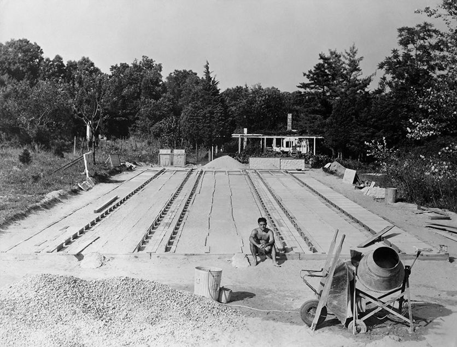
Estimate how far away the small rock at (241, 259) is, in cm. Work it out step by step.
Endpoints: (230, 261), (249, 261)
Real size ~ 35.9 cm
Size in pixels = 249 - 230 = 19 px
Focal length ~ 490 px
Depth = focal length * real size / size in pixels = 490 * 35.9 / 19 = 925.8 cm
